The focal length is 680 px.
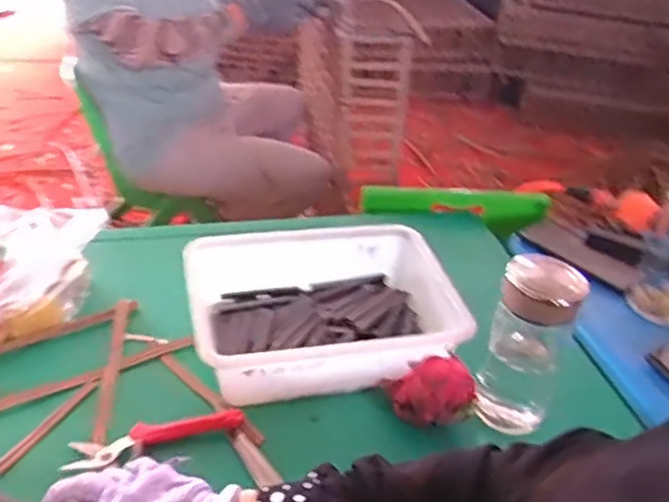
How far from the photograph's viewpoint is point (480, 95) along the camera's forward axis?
2.685m

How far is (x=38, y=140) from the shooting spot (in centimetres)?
227.0

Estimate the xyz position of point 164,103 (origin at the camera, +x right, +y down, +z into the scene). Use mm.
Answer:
(-353, -307, 1420)

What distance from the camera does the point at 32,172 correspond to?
2.083 meters

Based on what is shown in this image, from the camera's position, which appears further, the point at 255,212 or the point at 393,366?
the point at 255,212

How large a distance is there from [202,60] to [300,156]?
291 mm

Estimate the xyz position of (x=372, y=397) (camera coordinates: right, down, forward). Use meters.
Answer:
(0.039, 0.146, 0.675)

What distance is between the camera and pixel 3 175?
2.052m

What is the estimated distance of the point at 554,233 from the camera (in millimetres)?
947

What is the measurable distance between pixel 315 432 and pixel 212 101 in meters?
0.940

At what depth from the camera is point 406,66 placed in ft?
4.294

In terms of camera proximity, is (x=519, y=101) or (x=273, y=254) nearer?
(x=273, y=254)

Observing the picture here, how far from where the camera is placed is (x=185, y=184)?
1.477 metres

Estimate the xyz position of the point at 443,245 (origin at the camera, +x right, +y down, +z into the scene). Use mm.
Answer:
(167, -9, 1026)

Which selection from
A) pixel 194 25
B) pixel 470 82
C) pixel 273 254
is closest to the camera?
pixel 273 254

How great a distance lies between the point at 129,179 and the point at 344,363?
963 millimetres

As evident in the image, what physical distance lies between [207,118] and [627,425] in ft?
3.451

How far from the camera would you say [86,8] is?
1333 mm

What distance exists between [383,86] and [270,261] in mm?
681

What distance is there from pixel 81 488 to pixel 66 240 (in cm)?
39.3

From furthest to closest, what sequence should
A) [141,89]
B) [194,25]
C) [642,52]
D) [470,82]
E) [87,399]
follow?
[470,82]
[642,52]
[141,89]
[194,25]
[87,399]

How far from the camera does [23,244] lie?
2.577 feet

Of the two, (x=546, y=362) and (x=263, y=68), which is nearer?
(x=546, y=362)
